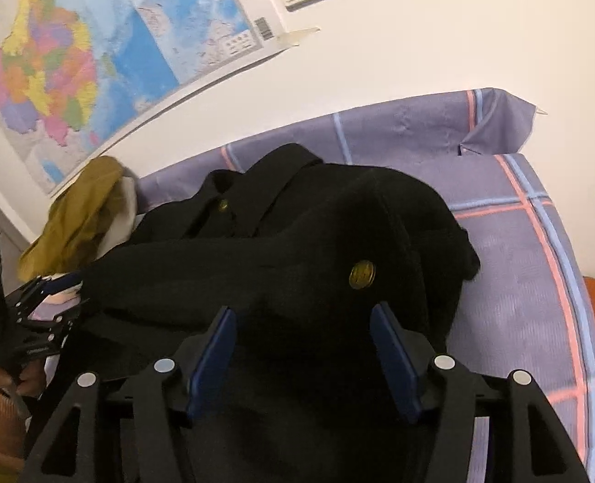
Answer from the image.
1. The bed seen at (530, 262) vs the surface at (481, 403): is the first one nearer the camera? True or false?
False.
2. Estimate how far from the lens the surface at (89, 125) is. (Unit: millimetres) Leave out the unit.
405
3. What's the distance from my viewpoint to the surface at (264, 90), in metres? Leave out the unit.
0.310
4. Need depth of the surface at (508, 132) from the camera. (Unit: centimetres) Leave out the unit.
23.1
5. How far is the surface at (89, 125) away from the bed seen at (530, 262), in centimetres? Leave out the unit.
66.7
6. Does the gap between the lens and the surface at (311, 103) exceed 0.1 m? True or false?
True.
